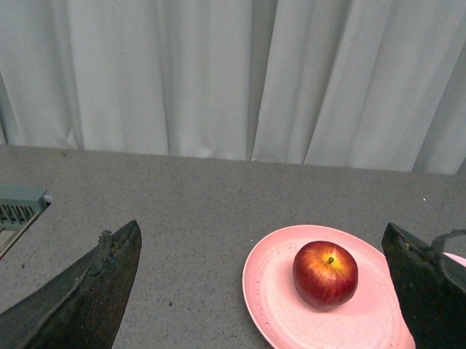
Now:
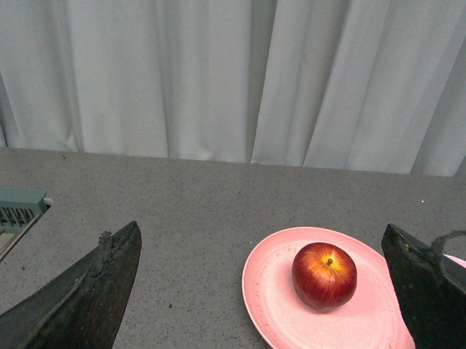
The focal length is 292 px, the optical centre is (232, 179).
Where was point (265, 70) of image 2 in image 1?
[266, 68]
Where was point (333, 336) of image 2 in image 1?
[333, 334]
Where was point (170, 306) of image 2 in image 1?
[170, 304]
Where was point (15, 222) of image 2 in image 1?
[15, 220]
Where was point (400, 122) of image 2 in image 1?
[401, 120]
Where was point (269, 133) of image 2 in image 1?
[270, 131]
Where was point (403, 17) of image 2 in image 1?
[405, 14]
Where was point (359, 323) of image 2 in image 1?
[360, 321]
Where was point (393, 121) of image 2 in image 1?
[395, 119]
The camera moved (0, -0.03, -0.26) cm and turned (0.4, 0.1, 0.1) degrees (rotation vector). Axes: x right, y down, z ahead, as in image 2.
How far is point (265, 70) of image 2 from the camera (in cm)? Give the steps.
Match in image 1: (266, 68)
Lens distortion: small
Corrected for the turn = (266, 68) rotated by (-0.4, -0.1, -0.1) degrees = (265, 70)
Parallax in x = 265 - 265 = 0 px, too small to triangulate
Estimated depth ~ 59.5 cm
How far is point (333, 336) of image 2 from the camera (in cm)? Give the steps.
Match in image 1: (333, 334)
Lens distortion: small
Corrected for the turn = (333, 334) rotated by (-0.4, -0.1, -0.1) degrees = (333, 336)
Parallax in x = 333 - 333 = 0 px, too small to triangulate
Estimated depth ~ 34.6 cm
